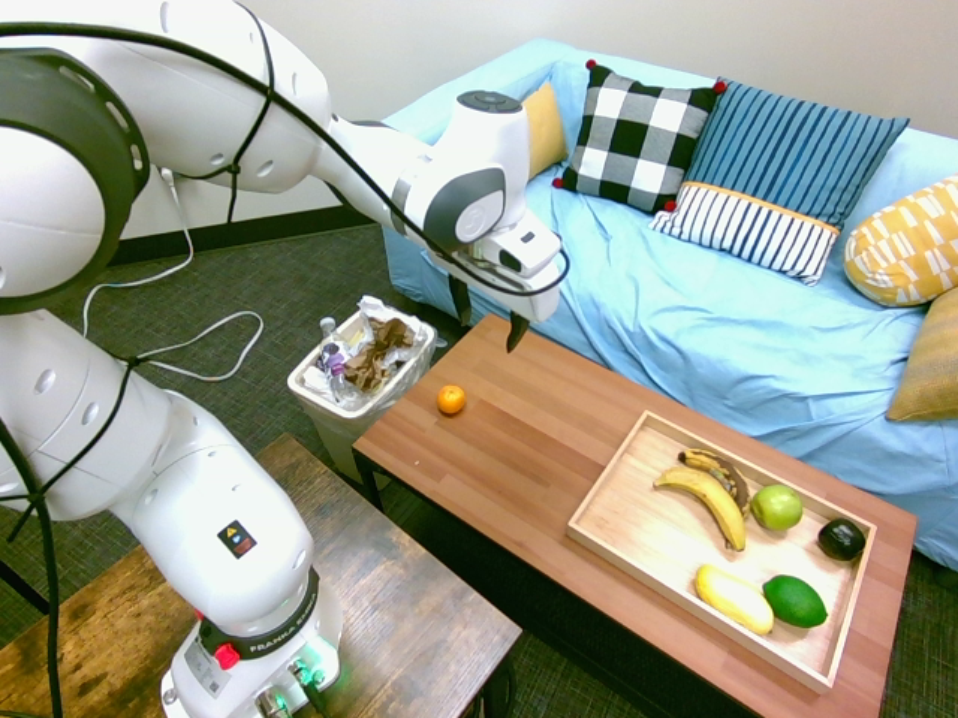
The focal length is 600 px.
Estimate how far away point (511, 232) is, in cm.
70.0
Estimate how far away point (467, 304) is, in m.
0.871
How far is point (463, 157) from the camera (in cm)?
59.9
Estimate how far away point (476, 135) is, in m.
0.602
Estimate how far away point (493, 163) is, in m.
0.611
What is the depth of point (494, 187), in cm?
60.8
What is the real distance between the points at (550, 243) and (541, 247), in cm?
1.5
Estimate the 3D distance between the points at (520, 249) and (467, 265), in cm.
10.9
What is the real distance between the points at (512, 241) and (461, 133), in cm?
14.5
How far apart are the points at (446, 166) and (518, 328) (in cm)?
27.4
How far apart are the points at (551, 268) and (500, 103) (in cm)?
19.7
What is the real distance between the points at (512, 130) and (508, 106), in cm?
3.6
